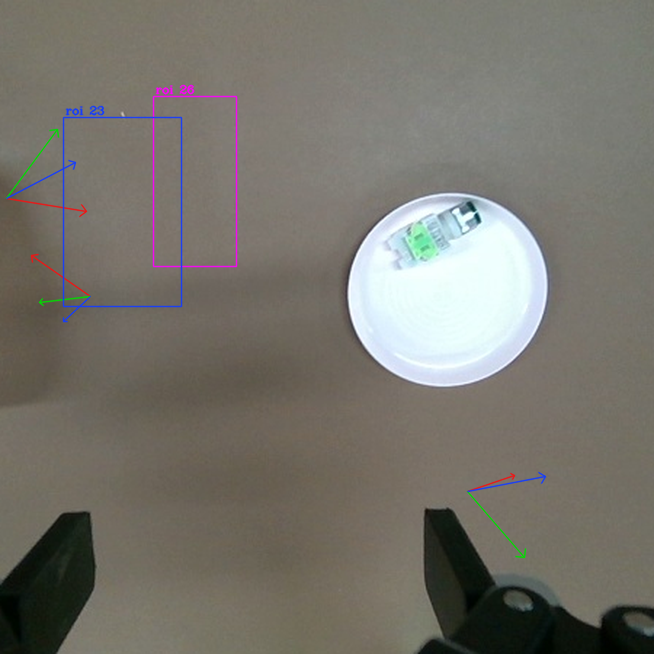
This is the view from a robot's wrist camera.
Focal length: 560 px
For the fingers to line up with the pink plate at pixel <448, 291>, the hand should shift 16.2 cm right.
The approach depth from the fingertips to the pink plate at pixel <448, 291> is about 38.5 cm.
